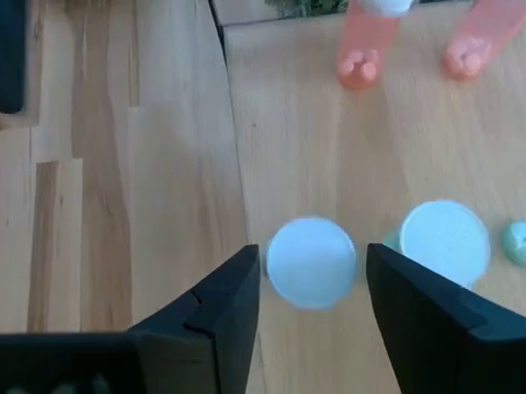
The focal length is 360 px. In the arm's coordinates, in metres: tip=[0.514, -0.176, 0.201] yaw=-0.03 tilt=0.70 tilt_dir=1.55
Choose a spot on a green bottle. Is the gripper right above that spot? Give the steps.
Green bottle: pixel (310, 263)
Spot straight below the gripper: (318, 257)
Error right in the image ≈ -0.003 m
Error up in the image ≈ -0.002 m
Image right, in the arm's axes = (cos(yaw), sin(yaw)) = (cos(-0.03), sin(-0.03)) = (1.000, -0.030)
Image up, in the arm's axes = (-sin(yaw), cos(yaw)) = (0.030, 1.000)
Move = error right × image right + error up × image up = -0.003 × (1.000, -0.030) + (-0.002) × (0.030, 1.000) = (-0.003, -0.002) m
New position = tip + move = (0.514, -0.176) + (-0.003, -0.002) = (0.511, -0.178) m
Distance to move = √((-0.003)² + (-0.002)²) = 0.004 m
Lined up (within 0.02 m)? 0.004 < 0.02, so yes
